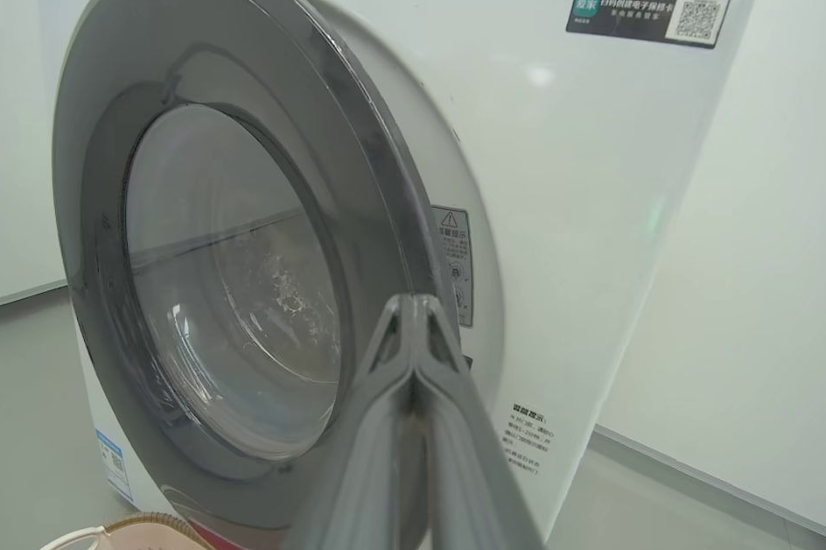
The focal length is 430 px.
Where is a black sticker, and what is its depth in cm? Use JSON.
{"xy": [651, 11], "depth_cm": 15.8}
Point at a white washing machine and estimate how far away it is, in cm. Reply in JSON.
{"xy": [363, 127], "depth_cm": 15.0}
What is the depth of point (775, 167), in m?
0.588
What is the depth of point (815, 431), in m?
0.661
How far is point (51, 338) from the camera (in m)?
1.036
